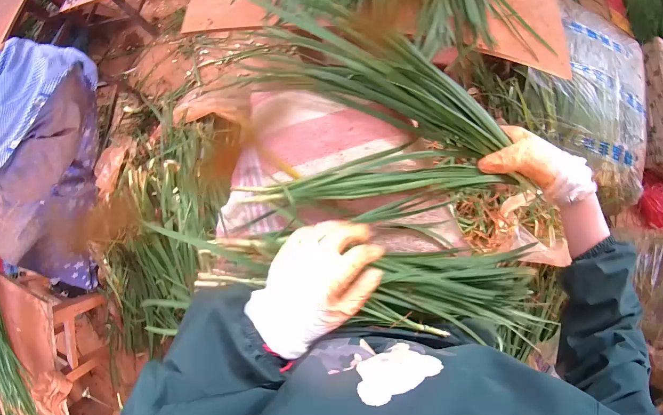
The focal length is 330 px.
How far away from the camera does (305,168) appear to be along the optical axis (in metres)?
0.37

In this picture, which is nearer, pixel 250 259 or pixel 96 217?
pixel 250 259

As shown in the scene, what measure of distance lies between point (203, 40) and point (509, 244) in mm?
992

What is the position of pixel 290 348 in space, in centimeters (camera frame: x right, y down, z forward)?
(-3.8, 12.6, 27.4)

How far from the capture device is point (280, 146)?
14.48 inches

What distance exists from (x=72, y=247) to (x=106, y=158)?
0.825 ft

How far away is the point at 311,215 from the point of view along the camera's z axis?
373 millimetres

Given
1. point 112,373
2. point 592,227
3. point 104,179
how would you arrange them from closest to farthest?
1. point 592,227
2. point 104,179
3. point 112,373

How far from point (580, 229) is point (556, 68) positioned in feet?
1.03

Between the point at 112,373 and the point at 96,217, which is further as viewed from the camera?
the point at 112,373

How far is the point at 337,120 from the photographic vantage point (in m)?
0.36

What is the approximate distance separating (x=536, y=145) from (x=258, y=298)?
13.49 inches

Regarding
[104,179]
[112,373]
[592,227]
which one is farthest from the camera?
[112,373]

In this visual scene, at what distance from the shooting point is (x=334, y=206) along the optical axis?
1.227 ft

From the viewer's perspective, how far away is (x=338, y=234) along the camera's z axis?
0.29m

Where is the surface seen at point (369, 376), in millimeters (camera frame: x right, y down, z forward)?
(29, 126, 222)

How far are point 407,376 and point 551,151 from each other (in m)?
0.29

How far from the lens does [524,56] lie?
1.403 feet

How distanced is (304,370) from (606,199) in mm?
871

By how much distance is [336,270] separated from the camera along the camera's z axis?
0.27 metres

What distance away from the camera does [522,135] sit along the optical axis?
0.33m

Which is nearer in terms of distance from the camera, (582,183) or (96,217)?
(582,183)

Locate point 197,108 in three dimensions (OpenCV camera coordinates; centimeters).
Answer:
(-31.8, -24.1, 71.2)
